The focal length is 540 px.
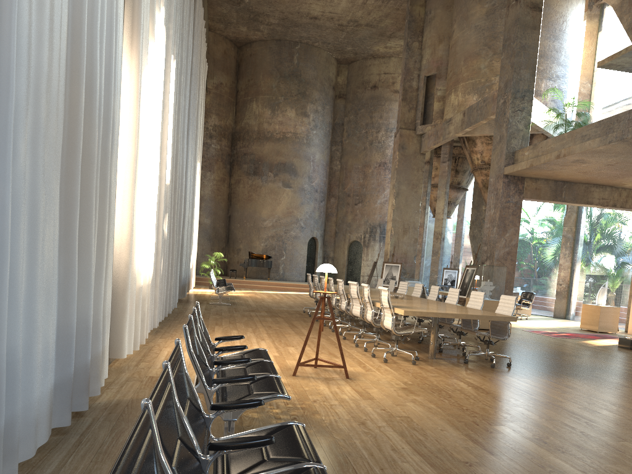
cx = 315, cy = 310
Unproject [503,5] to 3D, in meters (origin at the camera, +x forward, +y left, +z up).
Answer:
(16.43, -5.69, 9.23)

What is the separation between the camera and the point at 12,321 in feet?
8.62

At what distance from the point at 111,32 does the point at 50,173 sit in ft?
5.56

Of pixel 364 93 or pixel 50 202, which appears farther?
pixel 364 93

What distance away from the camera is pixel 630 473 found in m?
3.74

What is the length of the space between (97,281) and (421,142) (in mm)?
17993

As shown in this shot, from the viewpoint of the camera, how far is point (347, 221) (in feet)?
91.1

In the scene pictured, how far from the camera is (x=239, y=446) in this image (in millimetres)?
2223

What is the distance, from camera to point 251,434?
110 inches

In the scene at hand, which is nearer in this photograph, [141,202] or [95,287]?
[95,287]

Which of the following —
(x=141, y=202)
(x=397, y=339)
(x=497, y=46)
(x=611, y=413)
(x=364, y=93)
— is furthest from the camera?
(x=364, y=93)

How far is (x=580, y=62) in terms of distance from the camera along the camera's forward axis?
25387mm

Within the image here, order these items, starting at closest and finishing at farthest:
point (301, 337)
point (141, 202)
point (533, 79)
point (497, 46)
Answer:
1. point (141, 202)
2. point (301, 337)
3. point (533, 79)
4. point (497, 46)

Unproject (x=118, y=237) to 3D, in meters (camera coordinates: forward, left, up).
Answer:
(5.81, 2.12, 0.78)

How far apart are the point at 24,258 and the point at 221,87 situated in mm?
25316

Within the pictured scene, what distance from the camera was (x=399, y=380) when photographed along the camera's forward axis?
20.7 feet

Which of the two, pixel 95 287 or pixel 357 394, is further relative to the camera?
pixel 357 394

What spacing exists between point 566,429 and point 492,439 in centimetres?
89

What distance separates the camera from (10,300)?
8.55 feet

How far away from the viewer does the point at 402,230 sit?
2049 cm

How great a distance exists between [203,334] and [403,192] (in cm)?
1671

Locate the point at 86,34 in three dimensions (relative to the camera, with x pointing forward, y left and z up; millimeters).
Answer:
(3398, 1436, 1729)

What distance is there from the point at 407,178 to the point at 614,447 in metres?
17.2
